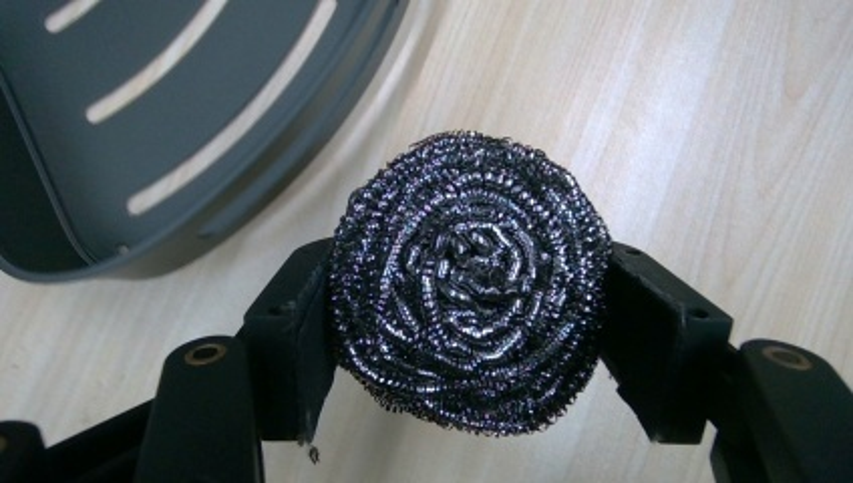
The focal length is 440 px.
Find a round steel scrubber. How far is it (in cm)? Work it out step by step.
Location: (471, 252)
Endpoints: (449, 425), (485, 137)
Size in pixels = √((485 - 449)² + (425 - 137)²) = 290 px
Physical size ≈ 5.5 cm
Depth = focal length × physical size / size in pixels = 440 × 5.5 / 290 = 8.3 cm
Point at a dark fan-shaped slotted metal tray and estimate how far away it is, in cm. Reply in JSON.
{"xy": [137, 176], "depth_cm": 17.1}
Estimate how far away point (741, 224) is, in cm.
18.0
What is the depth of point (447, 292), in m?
0.08
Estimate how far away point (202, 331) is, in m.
0.17
